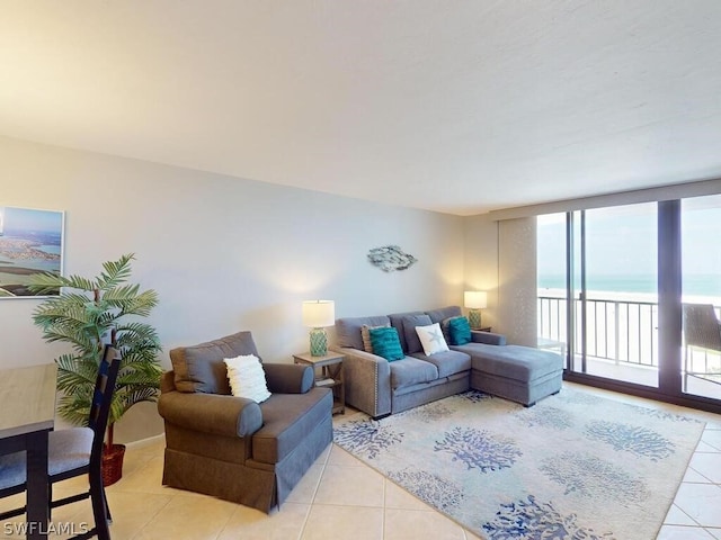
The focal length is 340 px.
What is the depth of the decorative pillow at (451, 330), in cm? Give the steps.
Edges: (451, 316), (450, 345)
Real span ≈ 39.7 cm
Apparent span = sqrt((451 - 450)^2 + (345 - 316)^2) = 29 px
Depth = focal length * real span / apparent span = 340 * 39.7 / 29 = 465.4 cm
